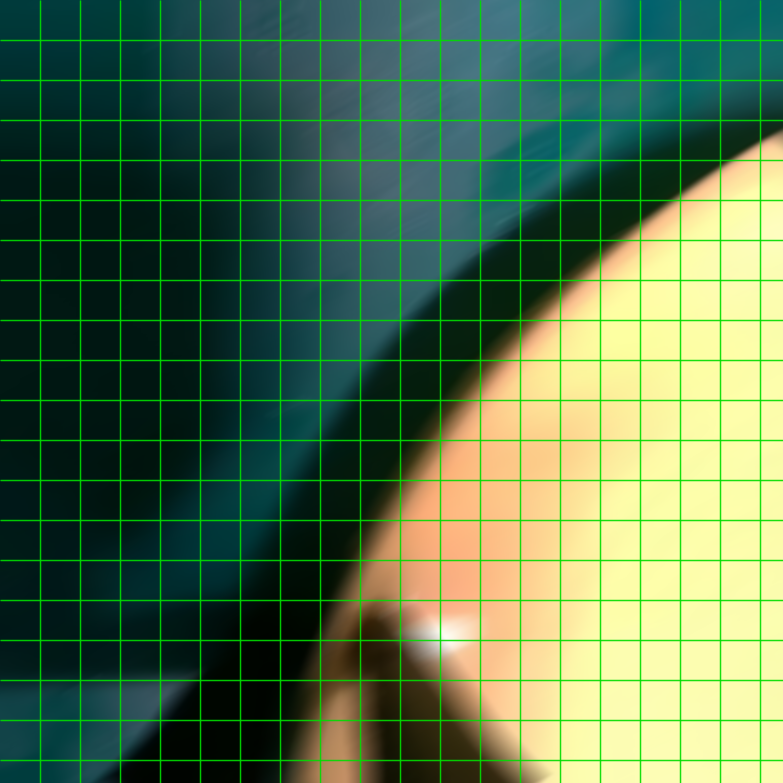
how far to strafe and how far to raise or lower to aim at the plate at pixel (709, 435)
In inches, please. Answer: 2.2 inches right / 0.9 inches up
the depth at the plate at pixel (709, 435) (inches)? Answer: 4.0 inches
